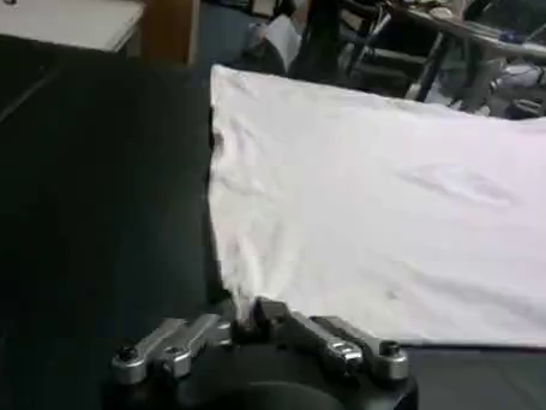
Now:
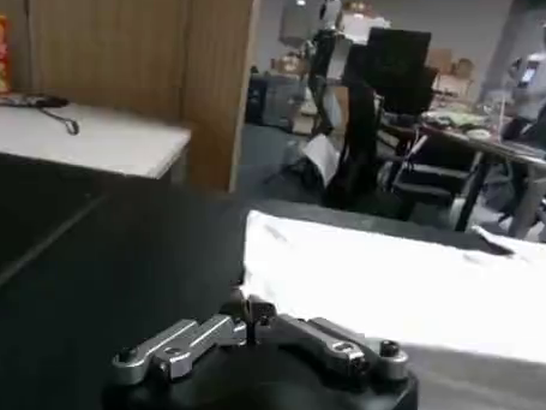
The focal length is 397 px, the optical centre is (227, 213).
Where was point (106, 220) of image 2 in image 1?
[64, 92]
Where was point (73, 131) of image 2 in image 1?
[10, 1]
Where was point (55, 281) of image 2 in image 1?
[23, 147]
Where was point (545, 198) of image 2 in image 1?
[494, 81]
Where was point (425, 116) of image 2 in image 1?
out of view
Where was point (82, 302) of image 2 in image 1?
[53, 164]
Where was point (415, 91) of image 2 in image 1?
out of view
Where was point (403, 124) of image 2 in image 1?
[368, 1]
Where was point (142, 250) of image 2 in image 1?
[106, 119]
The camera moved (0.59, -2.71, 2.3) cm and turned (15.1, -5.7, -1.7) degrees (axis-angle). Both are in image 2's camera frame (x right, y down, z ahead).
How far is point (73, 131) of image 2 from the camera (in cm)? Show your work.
In image 1: (10, 1)
Lens distortion: small
With the camera's turn undone = (10, 1) rotated by (-15.1, 5.7, 1.7) degrees = (80, 123)
Parallax in y = 123 − 131 = -8 px, too small to triangulate
Estimated depth ≈ 85.6 cm
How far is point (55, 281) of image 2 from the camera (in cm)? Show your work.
In image 1: (23, 147)
Lens distortion: small
With the camera's turn undone = (23, 147) rotated by (-15.1, 5.7, 1.7) degrees = (73, 248)
Parallax in y = 248 − 281 = -33 px
Pixels from centre = 248 − 213 = 35 px
Depth = (focal length × move down − pixels from centre × move ahead) ÷ parallax = (397 × (-2.71) − 35 × 2.3) ÷ (-33) = (-1075.87 − 80.5) ÷ (-33) = -1156.37 ÷ (-33) = 35.0 cm
